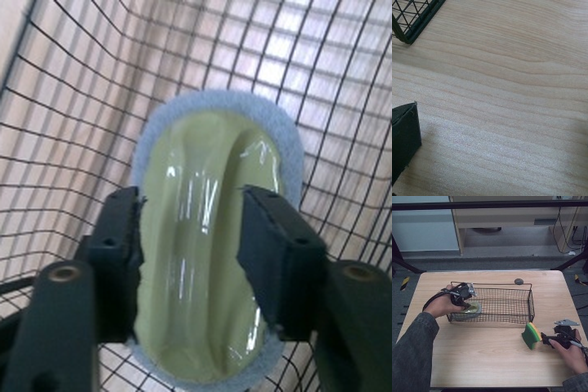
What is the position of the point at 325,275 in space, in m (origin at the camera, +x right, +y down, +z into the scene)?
(0.026, 0.016, 0.076)

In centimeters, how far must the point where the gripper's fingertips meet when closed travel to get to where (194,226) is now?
1.7

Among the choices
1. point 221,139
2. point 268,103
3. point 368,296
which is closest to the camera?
point 368,296

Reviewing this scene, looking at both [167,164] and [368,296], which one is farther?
[167,164]

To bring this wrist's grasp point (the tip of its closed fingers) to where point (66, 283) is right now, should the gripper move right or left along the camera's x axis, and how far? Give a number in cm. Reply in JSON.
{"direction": "left", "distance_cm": 2.2}

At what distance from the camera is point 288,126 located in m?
0.153

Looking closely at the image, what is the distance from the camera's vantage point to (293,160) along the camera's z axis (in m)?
0.154

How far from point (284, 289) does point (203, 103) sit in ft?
0.352

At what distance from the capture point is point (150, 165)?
0.151 m

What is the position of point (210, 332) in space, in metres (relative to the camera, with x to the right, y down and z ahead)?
(0.005, 0.049, 0.128)

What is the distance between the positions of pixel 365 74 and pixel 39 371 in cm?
17.6

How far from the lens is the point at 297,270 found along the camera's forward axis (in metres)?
0.076

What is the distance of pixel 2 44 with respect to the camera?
219mm

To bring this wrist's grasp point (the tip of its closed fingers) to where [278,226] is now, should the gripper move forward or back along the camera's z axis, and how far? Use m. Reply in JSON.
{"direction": "back", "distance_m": 0.030}

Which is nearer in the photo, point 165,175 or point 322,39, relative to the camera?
point 165,175

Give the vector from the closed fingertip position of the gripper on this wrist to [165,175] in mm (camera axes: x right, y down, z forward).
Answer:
(-9, -16, 25)

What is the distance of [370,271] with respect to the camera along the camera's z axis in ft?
0.245

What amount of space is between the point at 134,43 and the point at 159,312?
0.145m

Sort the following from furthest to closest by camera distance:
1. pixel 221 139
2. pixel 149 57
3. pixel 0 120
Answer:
pixel 0 120, pixel 149 57, pixel 221 139

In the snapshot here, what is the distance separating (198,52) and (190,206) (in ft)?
0.317

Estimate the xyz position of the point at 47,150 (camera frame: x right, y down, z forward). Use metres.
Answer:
(-0.089, -0.027, 0.205)

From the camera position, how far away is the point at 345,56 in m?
0.172

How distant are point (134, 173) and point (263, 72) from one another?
0.266 ft

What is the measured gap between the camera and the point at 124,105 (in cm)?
19.5

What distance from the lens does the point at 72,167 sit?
20.0 centimetres

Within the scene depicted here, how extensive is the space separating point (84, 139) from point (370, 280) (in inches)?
6.60

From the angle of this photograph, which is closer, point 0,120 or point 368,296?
point 368,296
